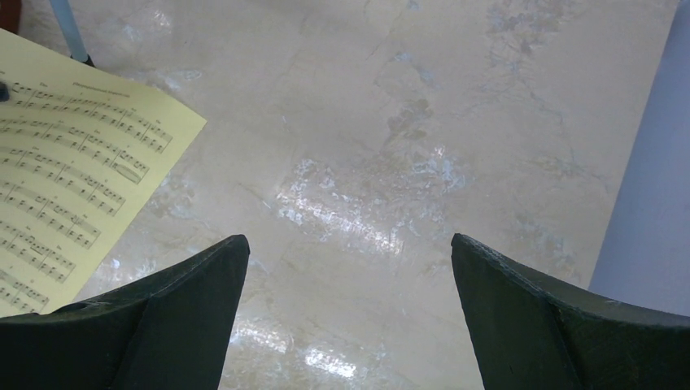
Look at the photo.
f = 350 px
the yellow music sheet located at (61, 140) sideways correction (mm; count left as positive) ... 236
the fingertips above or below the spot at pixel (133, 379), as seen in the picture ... above
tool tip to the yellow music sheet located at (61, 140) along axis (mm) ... 150
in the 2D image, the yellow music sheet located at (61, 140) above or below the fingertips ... above
